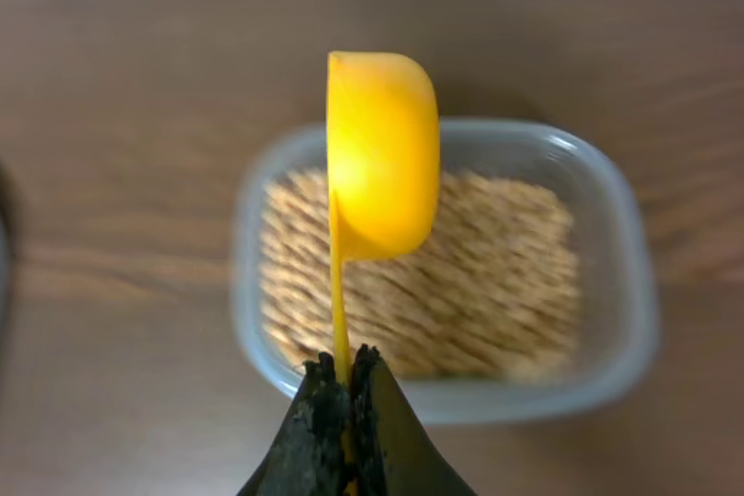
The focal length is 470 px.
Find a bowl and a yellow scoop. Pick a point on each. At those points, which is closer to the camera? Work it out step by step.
Bowl: pixel (529, 152), depth ≈ 20.6 cm
Yellow scoop: pixel (382, 113), depth ≈ 11.8 cm
Compare the depths: 11.8 < 20.6
Closer: yellow scoop
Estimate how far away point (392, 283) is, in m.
0.21
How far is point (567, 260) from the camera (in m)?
0.22
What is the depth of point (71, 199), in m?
0.28
